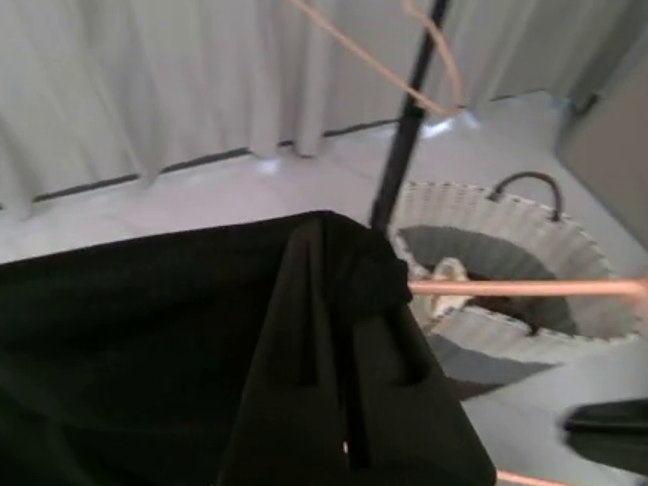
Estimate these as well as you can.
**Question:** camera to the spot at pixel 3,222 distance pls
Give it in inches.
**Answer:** 55.5 inches

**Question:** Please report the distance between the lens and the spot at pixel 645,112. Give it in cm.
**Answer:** 151.9 centimetres

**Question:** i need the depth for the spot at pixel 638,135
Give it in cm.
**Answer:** 155.5 centimetres

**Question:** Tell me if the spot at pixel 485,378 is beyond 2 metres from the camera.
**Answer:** nope

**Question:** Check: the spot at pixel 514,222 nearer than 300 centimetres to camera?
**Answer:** yep

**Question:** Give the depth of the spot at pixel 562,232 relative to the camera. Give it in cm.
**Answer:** 105.7 centimetres

